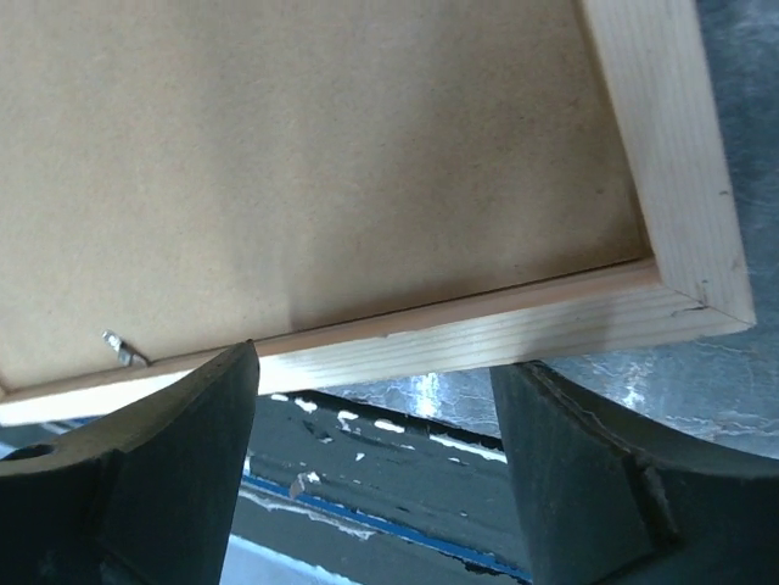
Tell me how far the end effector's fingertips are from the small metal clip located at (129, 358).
0.118m.
